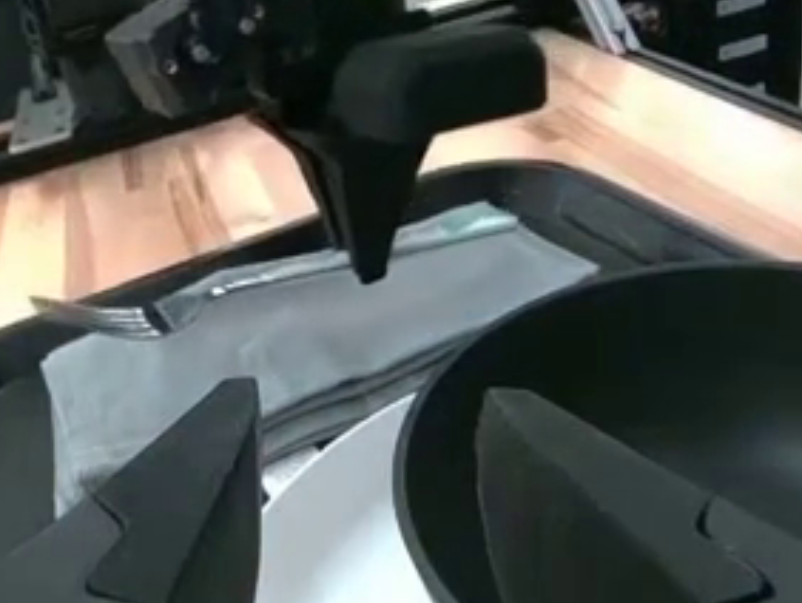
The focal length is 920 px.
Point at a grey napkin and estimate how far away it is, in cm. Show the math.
Location: (325, 337)
Edge pixels: (54, 431), (581, 259)
Span in pixels = sqrt((581 - 54)^2 + (431 - 259)^2) = 554 px
Actual span: about 23.6 cm
Distance from the camera = focal length * actual span / span in pixels = 920 * 23.6 / 554 = 39.2 cm
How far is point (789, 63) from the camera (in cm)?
80.4
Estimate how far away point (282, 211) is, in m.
0.550
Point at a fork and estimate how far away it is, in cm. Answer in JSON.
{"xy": [154, 319], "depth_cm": 43.3}
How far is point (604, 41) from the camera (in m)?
0.674
